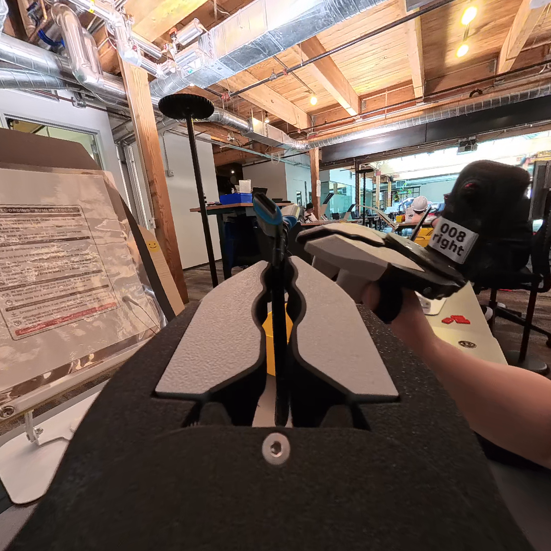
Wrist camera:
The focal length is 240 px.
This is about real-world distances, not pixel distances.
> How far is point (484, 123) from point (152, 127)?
Roughly 5.99 m.
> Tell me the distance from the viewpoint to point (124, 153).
Roughly 4.28 m.
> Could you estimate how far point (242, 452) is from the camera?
Roughly 0.05 m.
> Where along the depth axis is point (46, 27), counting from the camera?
Roughly 2.48 m.
